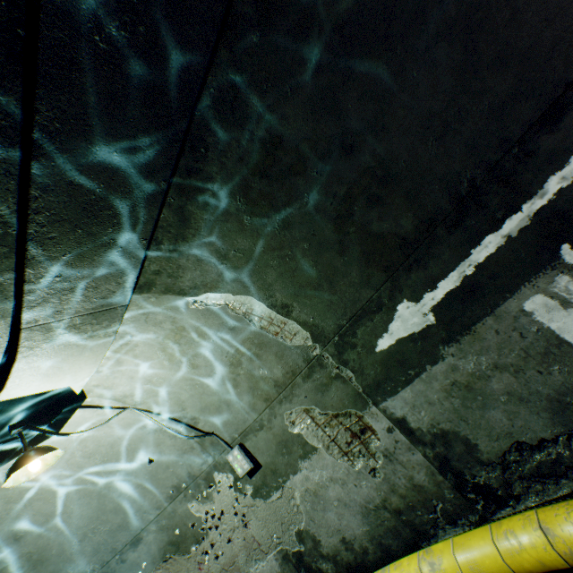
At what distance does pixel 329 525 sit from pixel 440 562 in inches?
60.1

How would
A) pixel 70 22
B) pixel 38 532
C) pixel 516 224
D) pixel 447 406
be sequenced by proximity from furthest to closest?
pixel 38 532
pixel 447 406
pixel 516 224
pixel 70 22

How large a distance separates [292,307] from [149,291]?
1.63 metres

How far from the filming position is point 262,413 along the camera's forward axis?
4.38 meters

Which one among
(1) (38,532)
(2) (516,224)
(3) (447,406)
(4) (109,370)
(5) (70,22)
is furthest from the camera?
(1) (38,532)

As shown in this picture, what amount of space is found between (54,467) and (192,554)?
8.04 ft

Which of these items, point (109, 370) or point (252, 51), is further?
point (109, 370)

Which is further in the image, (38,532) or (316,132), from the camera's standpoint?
(38,532)

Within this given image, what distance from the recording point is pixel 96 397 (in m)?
3.71

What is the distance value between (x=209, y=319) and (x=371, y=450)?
8.85ft

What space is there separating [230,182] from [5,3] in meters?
1.53

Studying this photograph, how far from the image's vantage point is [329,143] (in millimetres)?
2514

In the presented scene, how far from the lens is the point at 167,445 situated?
4.57 metres

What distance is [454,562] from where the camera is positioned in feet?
9.65

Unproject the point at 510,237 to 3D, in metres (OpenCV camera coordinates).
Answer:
(1.98, -0.43, 2.54)

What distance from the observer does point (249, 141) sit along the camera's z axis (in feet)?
7.66

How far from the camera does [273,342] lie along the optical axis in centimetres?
390

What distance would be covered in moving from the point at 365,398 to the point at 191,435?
2873mm

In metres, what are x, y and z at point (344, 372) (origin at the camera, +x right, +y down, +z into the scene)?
(0.75, 1.10, 3.70)

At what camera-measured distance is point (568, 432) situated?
259cm

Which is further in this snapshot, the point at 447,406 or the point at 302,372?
the point at 302,372

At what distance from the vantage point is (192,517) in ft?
15.0

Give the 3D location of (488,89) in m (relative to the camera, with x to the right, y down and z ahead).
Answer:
(1.60, -1.55, 2.26)
